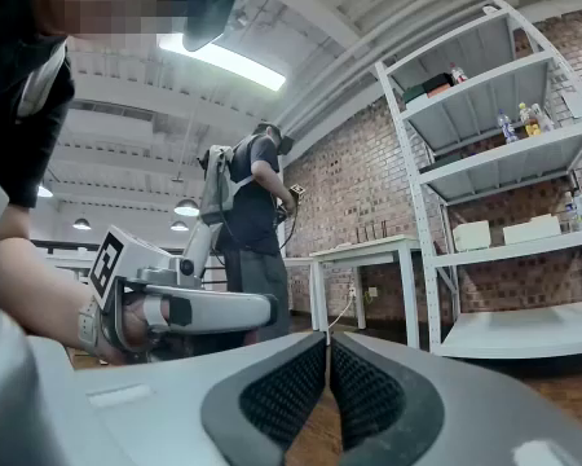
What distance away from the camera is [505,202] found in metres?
0.778

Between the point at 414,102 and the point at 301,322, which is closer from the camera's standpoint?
the point at 414,102

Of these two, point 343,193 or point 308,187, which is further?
point 308,187

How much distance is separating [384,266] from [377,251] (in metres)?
0.600

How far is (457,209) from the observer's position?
3.492 ft

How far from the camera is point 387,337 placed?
1278 millimetres

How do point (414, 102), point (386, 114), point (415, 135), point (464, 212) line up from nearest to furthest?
1. point (414, 102)
2. point (464, 212)
3. point (415, 135)
4. point (386, 114)

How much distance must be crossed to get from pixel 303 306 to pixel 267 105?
9.139 ft

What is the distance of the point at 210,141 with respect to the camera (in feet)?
9.712

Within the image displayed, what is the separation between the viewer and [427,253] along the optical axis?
74.1 centimetres

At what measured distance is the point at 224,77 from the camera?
1951mm

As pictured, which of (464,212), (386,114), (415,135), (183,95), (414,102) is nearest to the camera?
(414,102)

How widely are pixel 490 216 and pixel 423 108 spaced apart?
2.762 ft

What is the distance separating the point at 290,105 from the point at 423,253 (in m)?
2.280

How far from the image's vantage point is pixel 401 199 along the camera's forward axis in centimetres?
142.4

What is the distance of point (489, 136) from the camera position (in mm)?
827

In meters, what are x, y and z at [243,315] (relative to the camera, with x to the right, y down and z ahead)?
(-0.034, 0.056, 0.130)

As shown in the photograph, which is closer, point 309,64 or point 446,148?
point 446,148

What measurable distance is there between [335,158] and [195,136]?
2.183 metres

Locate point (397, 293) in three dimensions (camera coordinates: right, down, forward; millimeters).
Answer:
(861, 501, 1395)

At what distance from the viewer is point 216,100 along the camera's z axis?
2283 millimetres

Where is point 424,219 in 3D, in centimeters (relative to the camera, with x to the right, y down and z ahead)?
(61.4, -6.8, 76.5)

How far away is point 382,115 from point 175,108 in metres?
2.441
